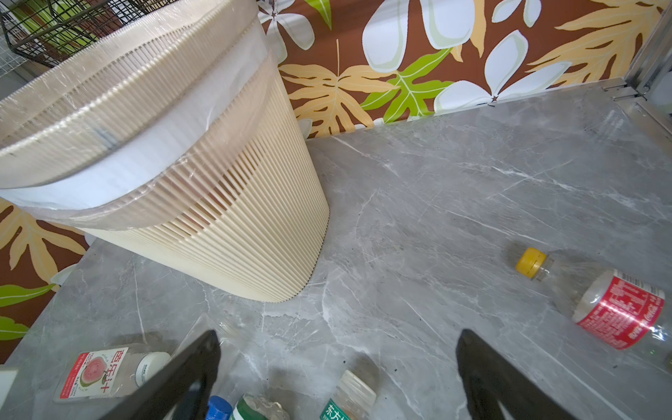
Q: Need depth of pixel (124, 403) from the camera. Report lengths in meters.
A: Maybe 0.062m.
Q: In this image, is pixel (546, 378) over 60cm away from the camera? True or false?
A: false
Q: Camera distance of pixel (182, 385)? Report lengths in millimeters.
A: Maybe 74mm.
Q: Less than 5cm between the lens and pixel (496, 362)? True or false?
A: false
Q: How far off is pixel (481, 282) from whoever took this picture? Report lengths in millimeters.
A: 295mm, roughly.
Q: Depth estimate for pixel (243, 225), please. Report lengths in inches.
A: Looks like 8.7in.
